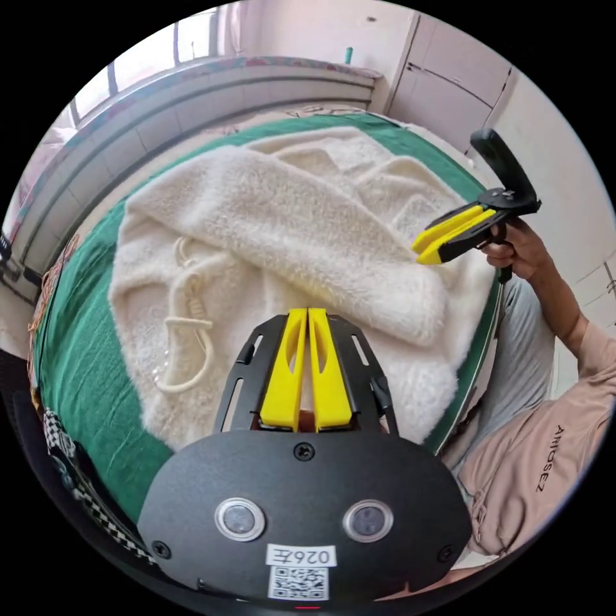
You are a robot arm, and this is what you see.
**Question:** Tell me if the point at x=364, y=389 is nearer to the camera than 40 mm. Write 1 for yes and 0 for no.
**Answer:** 0

**Question:** Using depth, how far is the point at x=323, y=418 from the point at x=283, y=418? I need it in mm. Number only.
**Answer:** 15

**Question:** distance from camera to the point at x=159, y=264? I need it in mm. Number only.
**Answer:** 171

**Question:** Estimate the camera's range to the point at x=203, y=373. I need it in mm. Number only.
**Answer:** 141

**Question:** Is the point at x=283, y=418 farther from the camera than the point at x=262, y=357, or is it the other way around?
**Answer:** point at x=262, y=357

